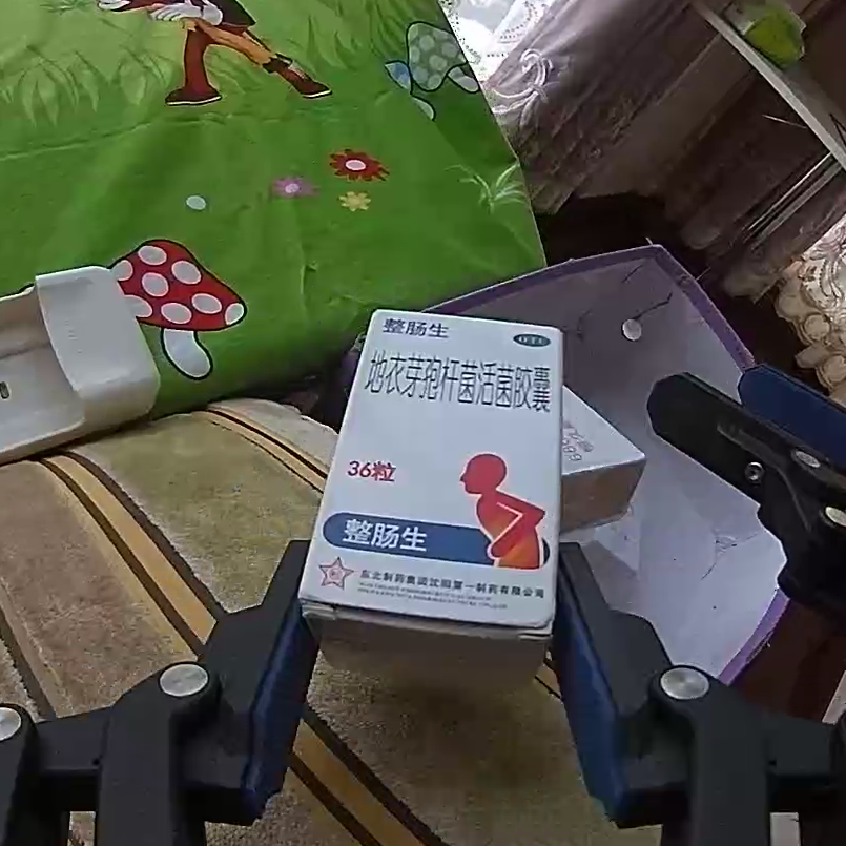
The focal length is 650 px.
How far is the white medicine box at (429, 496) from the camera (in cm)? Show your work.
Actual size ~ 3.9 cm
Edges: (327, 483), (558, 513)
Size in pixels = sqrt((558 - 327)**2 + (513 - 483)**2) = 233 px
Depth = focal length * actual size / size in pixels = 650 * 3.9 / 233 = 10.9 cm
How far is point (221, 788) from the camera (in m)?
0.062
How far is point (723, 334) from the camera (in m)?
0.464
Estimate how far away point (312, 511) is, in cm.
17.8
